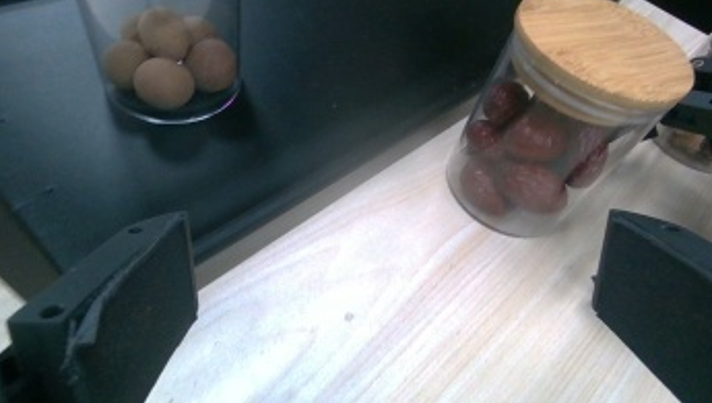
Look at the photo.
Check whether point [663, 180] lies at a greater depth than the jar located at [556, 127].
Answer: yes
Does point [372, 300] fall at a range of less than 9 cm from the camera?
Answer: no
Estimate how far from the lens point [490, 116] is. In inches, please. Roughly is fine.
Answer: 8 in
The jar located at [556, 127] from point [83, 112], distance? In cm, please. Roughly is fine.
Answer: 20 cm
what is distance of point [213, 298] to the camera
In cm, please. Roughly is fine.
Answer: 17 cm
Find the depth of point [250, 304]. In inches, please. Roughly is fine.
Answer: 7 in
